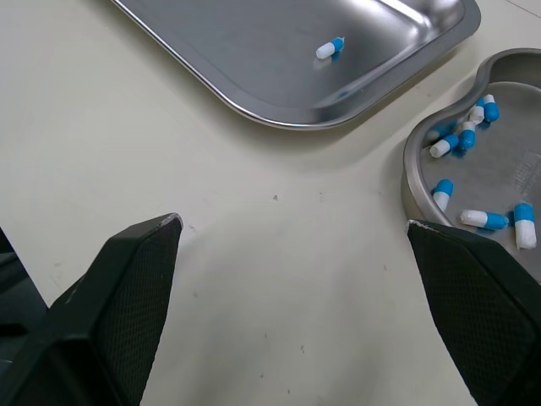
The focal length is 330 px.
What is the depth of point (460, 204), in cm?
16.8
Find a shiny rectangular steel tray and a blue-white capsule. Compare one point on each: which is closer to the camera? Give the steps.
Shiny rectangular steel tray: at (248, 48), depth ≈ 21.9 cm
Blue-white capsule: at (525, 222), depth ≈ 15.7 cm
Depths: 15.7 < 21.9
Closer: blue-white capsule
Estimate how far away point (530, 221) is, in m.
0.157
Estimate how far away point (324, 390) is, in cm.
12.1
